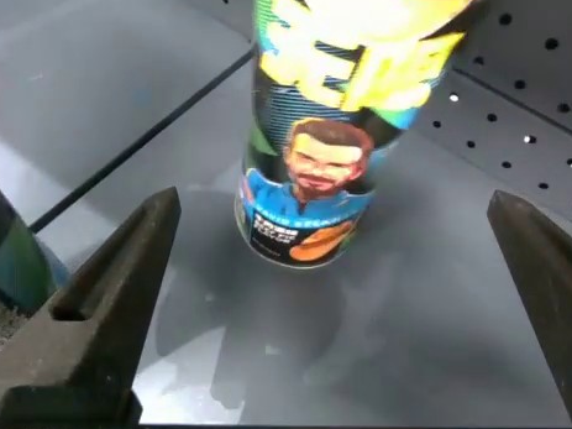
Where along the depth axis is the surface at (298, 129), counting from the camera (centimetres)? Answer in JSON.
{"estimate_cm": 12.2}
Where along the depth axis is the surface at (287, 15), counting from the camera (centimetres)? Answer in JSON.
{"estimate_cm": 9.5}
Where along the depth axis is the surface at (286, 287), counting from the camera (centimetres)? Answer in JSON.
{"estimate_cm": 22.2}
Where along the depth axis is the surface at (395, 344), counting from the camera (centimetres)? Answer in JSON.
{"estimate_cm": 21.6}
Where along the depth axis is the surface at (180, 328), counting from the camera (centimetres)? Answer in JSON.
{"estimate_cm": 20.3}
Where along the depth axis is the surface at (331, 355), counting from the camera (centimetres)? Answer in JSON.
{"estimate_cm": 20.9}
